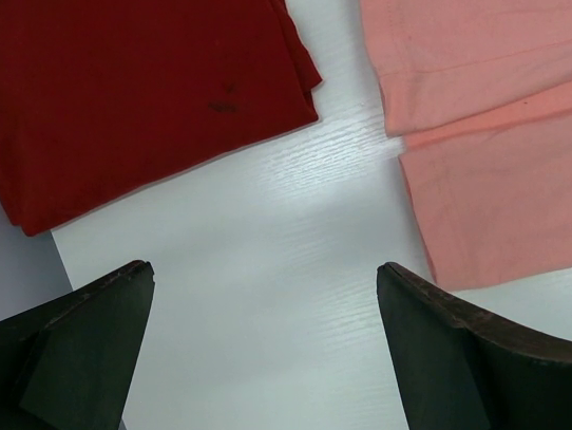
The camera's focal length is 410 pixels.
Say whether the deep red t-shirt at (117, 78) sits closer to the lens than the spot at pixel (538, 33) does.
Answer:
nope
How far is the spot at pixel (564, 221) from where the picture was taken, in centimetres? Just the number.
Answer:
25.1
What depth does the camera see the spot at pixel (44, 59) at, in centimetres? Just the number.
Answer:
30.4
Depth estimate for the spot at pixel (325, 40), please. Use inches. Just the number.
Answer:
10.9
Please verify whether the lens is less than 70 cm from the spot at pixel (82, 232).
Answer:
yep
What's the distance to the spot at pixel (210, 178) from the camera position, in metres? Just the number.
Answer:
0.310
